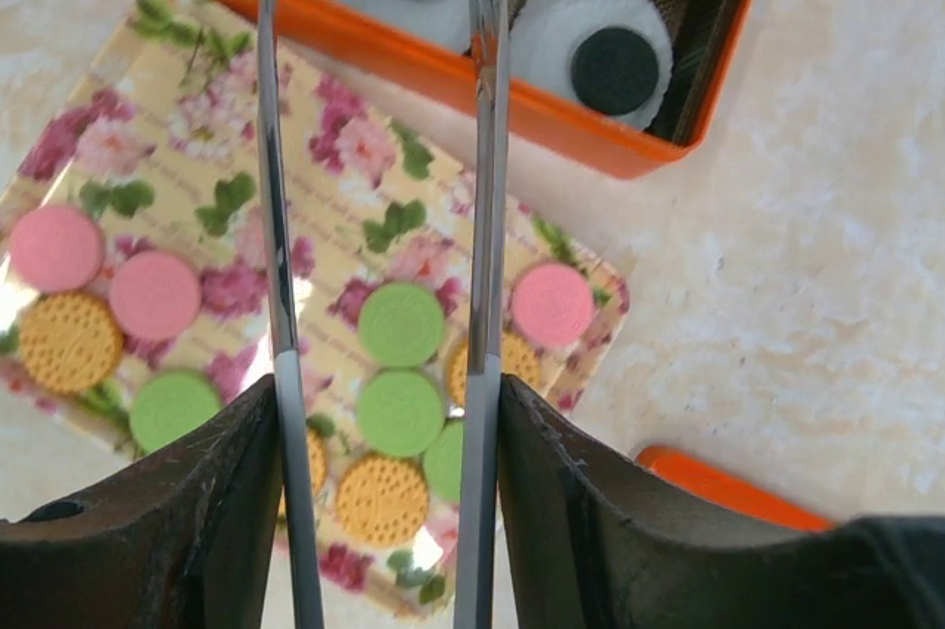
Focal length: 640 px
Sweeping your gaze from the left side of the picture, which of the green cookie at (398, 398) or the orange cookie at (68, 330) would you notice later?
the green cookie
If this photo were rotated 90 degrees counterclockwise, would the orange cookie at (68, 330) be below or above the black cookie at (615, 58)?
below
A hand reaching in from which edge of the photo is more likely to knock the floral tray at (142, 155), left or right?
left
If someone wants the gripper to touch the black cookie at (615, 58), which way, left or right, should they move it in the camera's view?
right
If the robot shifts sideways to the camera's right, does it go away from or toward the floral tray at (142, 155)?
away from
